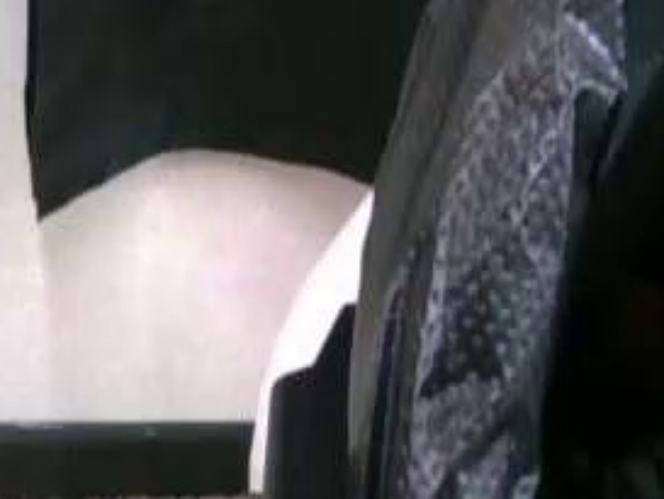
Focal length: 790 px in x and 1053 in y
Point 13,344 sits 45.0 centimeters from the camera.
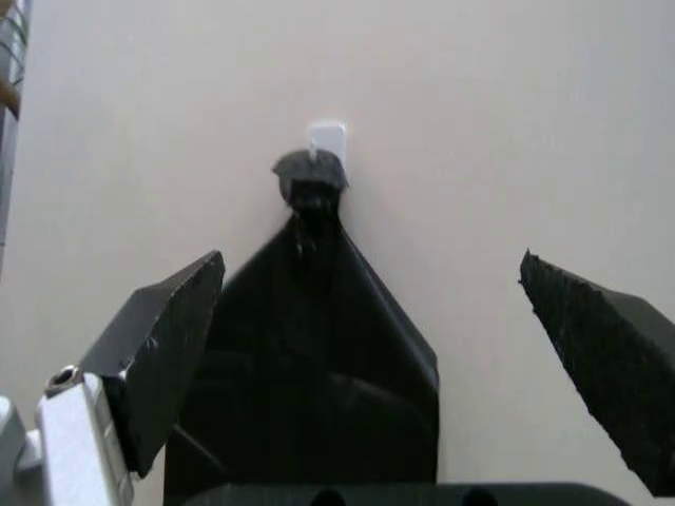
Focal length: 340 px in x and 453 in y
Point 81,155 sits 55.1 centimeters from the camera.
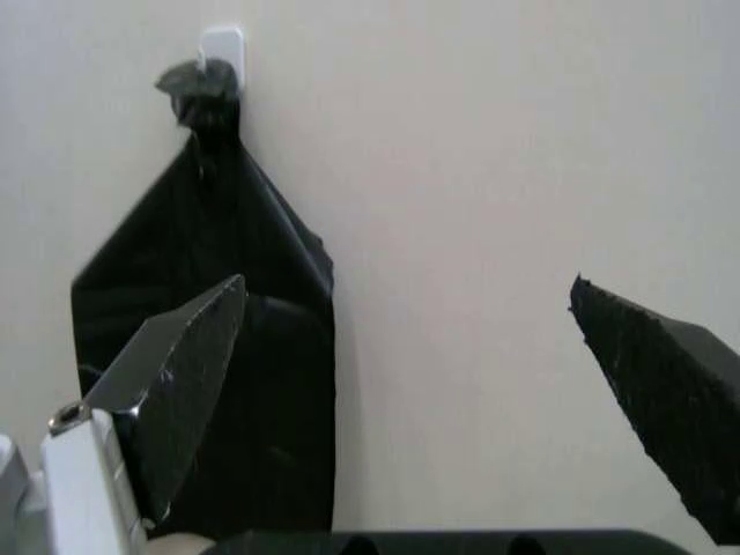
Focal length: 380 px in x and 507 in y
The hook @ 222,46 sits 39.5 centimeters from the camera.
